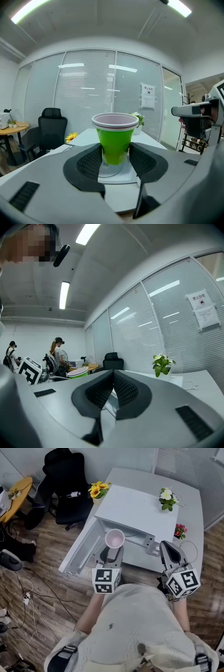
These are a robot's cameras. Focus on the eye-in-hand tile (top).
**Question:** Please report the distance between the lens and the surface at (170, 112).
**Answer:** 132.0 centimetres

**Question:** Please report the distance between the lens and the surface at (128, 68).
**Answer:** 115.4 centimetres

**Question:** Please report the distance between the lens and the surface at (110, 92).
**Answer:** 114.1 centimetres

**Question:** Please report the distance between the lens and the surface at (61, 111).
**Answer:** 107.5 centimetres

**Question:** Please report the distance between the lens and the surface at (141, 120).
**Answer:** 39.7 centimetres

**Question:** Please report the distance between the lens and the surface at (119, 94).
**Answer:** 115.3 centimetres

